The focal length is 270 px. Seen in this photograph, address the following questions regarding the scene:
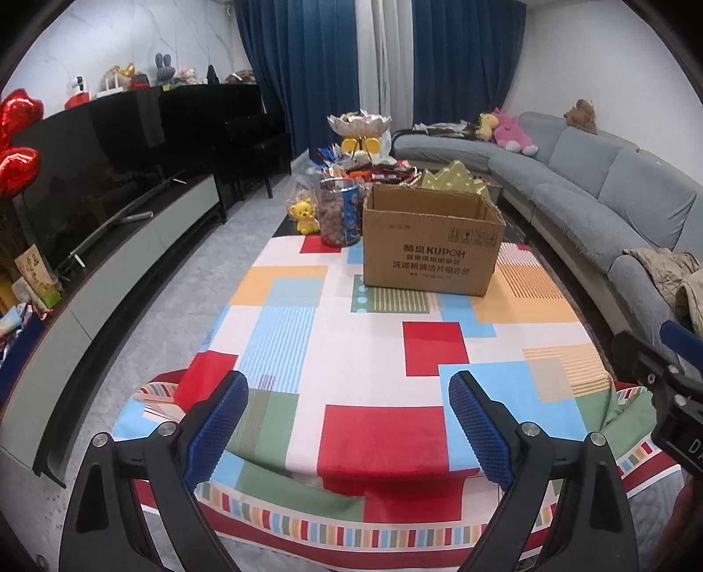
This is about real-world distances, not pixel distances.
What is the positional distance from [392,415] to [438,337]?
151 millimetres

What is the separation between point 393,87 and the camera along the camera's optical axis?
81.44 inches

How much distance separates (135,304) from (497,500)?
1.527 metres

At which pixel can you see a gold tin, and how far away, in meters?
[452, 177], 0.542 meters

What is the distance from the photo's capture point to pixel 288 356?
0.390 meters

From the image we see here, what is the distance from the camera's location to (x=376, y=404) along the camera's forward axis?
32.6 centimetres

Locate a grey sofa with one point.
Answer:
[592, 193]

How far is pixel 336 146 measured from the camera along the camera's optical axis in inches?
41.69

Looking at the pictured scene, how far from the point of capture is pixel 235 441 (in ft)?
0.939

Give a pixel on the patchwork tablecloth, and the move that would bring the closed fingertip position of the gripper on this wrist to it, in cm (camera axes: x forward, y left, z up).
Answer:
(351,343), offset (27.3, -0.5, -3.2)

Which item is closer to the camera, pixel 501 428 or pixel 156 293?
pixel 501 428

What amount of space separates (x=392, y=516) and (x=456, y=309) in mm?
344

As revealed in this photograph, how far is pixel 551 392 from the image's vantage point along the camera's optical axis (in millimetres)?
301

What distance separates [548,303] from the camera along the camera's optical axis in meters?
0.440

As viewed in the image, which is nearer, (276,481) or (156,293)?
(276,481)

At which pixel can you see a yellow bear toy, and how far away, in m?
(303,216), 0.648 m

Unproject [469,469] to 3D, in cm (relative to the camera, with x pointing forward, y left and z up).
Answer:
(24.5, -14.0, -19.8)

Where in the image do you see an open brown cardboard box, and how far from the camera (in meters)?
(431, 246), 0.417 meters

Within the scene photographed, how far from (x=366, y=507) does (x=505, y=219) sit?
1.945 meters

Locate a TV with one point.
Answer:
(88, 175)

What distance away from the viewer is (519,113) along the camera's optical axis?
1999 mm

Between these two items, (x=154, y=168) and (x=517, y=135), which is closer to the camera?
(x=154, y=168)

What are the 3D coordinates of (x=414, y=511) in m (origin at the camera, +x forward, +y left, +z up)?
(0.249, -0.082, -0.259)
